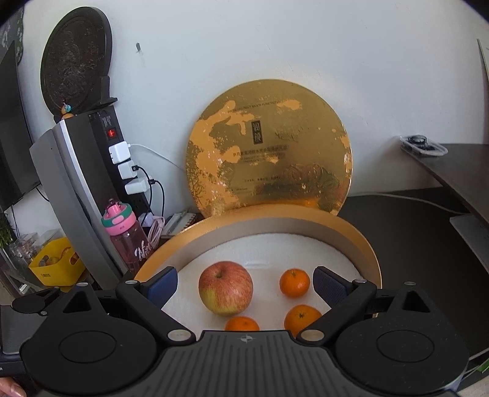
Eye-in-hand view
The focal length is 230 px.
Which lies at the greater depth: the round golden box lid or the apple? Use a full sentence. Of the round golden box lid and the apple, the camera is farther from the round golden box lid.
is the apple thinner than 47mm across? No.
